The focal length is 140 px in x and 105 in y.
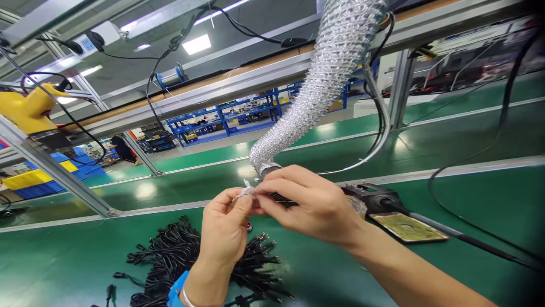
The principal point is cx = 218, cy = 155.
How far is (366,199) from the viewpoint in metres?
0.32

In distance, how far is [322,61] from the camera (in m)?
0.25

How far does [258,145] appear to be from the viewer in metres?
0.42

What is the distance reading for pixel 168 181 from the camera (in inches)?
41.57

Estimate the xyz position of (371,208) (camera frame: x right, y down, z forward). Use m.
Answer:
(0.363, 0.166, 0.322)

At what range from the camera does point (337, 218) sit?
0.394 feet

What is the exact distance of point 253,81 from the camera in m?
0.33

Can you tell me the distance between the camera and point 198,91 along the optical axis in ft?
1.13

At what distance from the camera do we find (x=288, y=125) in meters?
0.34

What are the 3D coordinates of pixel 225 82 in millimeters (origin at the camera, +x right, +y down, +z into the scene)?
(15, -239, 333)

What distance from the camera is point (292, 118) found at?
0.32 metres

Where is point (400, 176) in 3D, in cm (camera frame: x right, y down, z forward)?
(57.5, 8.6, 42.9)
